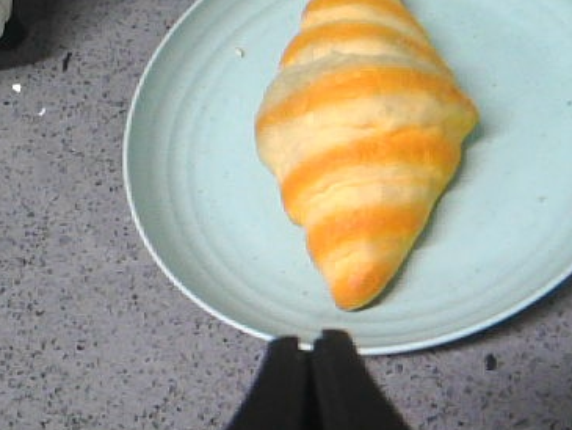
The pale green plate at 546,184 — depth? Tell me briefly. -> Approximately 0.287m.
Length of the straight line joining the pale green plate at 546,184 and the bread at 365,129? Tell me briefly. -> approx 0.074m
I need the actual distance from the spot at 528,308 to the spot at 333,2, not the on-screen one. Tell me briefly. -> Estimated: 0.139m.
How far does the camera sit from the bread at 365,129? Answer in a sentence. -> The depth is 0.268m.
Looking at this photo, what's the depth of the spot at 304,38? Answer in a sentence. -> That's 0.298m.
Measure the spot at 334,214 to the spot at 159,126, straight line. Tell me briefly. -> Around 0.100m, point to point.
